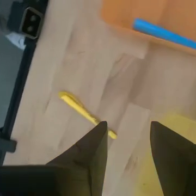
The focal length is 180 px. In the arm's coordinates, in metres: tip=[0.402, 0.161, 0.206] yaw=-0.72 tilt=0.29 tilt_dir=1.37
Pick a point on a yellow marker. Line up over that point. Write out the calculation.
Yellow marker: at (86, 114)
Where the gripper would land: (136, 96)
Error right in the image: about -0.093 m
Error up in the image: about -0.032 m
Image right, in the arm's axes = (cos(yaw), sin(yaw)) = (cos(-0.72), sin(-0.72)) = (0.752, -0.659)
Image up, in the arm's axes = (-sin(yaw), cos(yaw)) = (0.659, 0.752)
Move = error right * image right + error up * image up = -0.093 * (0.752, -0.659) + (-0.032) * (0.659, 0.752) = (-0.091, 0.037) m
Goal = tip + move = (0.402, 0.161) + (-0.091, 0.037) = (0.311, 0.198) m
Length of the move = sqrt((-0.091)^2 + 0.037^2) = 0.098 m
Lined up before the move (within 0.02 m)? 0.098 >= 0.02, so no
